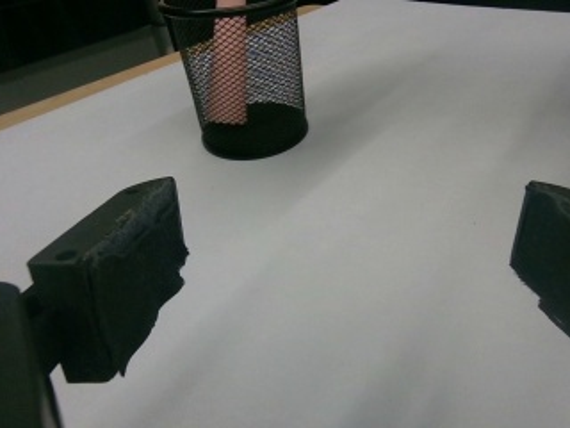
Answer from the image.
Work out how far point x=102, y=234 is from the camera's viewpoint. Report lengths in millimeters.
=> The range from the camera to point x=102, y=234 is 75 millimetres.
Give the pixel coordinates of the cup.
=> x=250, y=91
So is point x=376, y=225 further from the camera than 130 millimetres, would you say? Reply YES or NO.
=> YES
